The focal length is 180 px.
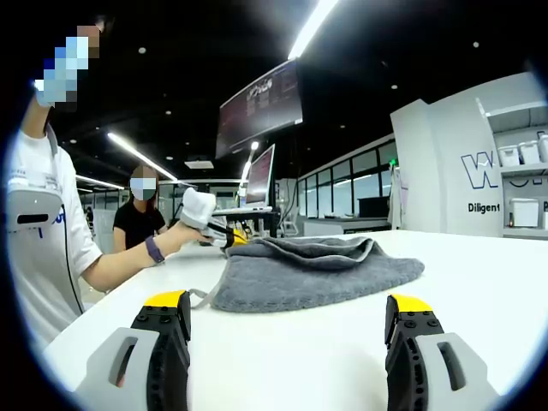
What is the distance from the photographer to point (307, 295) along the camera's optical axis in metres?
0.200

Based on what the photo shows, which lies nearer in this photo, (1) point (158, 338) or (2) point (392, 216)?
(1) point (158, 338)

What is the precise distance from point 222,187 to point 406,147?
4.963 meters

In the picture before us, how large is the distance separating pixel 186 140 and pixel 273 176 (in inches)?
154.92

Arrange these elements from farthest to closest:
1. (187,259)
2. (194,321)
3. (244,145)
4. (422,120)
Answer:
(422,120)
(244,145)
(187,259)
(194,321)

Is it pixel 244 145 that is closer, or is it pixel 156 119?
pixel 244 145

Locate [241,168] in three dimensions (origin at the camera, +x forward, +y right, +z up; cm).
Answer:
(546.4, -138.4, 145.7)

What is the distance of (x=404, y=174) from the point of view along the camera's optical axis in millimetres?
2311

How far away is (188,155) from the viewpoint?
4339 mm

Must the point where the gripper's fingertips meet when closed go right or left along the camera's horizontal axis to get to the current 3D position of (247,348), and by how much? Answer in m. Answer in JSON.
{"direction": "left", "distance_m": 0.043}

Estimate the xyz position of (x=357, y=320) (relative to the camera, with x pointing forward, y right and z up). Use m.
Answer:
(0.153, 0.075, -0.110)

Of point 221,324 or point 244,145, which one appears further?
point 244,145

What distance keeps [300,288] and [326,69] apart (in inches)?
96.91

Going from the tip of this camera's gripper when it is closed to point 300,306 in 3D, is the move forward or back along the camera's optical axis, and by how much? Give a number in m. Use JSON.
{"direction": "forward", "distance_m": 0.062}

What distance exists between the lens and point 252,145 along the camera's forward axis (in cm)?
77.5

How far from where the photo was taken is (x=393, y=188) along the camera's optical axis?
7.566 ft

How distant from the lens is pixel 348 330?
0.137 metres

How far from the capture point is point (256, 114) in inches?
28.15

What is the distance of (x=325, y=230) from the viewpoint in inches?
104.51

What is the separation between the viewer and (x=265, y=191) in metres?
0.686

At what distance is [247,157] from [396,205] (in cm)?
411.7

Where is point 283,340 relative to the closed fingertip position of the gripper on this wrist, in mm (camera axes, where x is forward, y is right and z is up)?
(3, -12, -55)

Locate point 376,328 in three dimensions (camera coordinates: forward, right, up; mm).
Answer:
(132, 88, -110)

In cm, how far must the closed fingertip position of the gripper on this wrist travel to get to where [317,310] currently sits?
8.4

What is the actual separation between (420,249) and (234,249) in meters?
0.527

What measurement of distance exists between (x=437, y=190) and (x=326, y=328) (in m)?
2.646

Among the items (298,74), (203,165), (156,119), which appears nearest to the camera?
(298,74)
